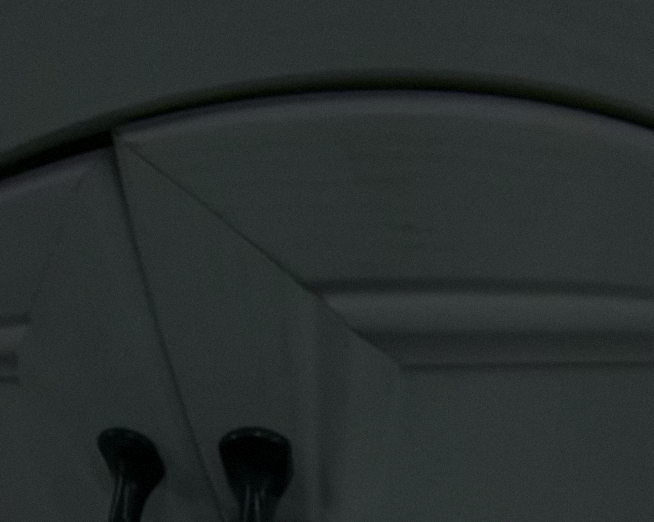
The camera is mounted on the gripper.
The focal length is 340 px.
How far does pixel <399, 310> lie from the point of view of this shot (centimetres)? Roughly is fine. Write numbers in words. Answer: eight centimetres
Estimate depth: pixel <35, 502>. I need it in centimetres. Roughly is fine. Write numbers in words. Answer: nine centimetres
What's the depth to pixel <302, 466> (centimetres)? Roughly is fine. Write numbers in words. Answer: nine centimetres
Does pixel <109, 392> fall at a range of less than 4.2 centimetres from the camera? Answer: nope
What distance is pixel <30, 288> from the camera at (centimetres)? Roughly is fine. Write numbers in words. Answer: six centimetres
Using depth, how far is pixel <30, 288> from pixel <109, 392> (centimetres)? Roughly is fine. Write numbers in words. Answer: three centimetres
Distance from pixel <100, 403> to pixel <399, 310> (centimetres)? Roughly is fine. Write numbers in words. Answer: eight centimetres
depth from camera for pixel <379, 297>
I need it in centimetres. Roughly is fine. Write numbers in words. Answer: eight centimetres
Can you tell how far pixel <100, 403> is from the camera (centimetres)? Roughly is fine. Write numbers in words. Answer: seven centimetres
